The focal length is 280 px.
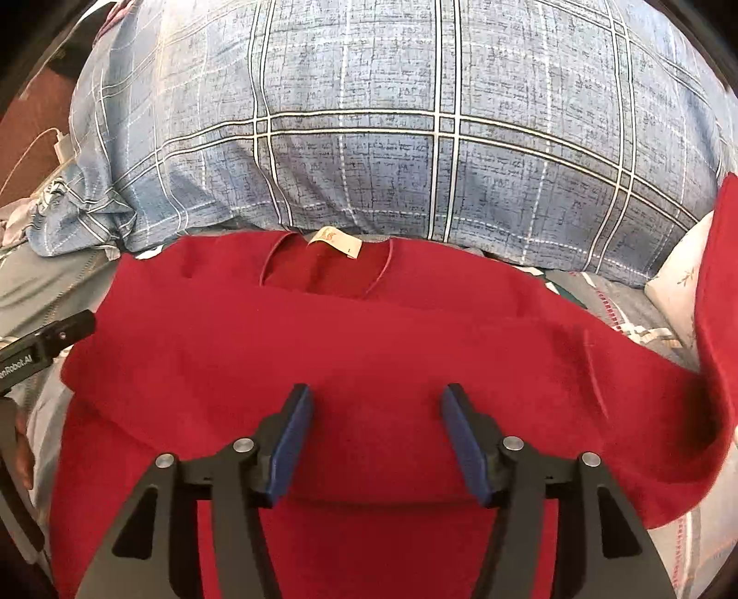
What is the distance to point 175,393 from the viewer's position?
114 millimetres

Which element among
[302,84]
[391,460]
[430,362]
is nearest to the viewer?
[391,460]

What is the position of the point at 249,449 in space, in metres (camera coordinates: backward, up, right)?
(-0.072, -0.040, -0.037)

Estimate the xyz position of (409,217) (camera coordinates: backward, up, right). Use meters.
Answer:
(-0.226, 0.082, 0.030)

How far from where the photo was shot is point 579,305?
17.3 centimetres

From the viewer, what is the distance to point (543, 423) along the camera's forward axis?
0.10 meters

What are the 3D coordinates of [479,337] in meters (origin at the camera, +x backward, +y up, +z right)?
(-0.131, -0.011, 0.051)

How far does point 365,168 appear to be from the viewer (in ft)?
0.65

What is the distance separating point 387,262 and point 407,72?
0.486ft

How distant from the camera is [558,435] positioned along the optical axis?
0.324 ft

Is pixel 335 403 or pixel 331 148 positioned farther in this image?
pixel 331 148

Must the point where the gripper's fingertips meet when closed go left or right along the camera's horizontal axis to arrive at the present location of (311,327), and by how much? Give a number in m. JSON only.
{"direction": "left", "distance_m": 0.033}

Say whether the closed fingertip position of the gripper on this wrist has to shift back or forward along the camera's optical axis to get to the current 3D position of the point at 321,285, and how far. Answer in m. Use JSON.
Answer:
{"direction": "forward", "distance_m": 0.055}

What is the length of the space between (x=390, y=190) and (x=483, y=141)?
0.275 feet

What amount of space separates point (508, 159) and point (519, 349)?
14.0cm

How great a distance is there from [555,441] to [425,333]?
0.08 metres

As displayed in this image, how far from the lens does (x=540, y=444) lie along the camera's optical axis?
9.7 centimetres

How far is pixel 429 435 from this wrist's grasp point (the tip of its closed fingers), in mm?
34

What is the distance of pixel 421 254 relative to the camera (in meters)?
0.20

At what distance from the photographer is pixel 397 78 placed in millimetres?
152

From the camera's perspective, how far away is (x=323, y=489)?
3.77 inches

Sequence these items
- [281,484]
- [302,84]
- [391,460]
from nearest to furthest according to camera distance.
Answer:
[281,484], [391,460], [302,84]

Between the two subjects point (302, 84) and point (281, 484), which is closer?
point (281, 484)

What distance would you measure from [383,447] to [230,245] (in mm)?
207

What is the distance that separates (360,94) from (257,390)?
207 mm

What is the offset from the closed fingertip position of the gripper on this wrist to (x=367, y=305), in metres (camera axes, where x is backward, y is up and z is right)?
(-0.020, 0.042, -0.005)

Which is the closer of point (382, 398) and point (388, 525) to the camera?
point (388, 525)
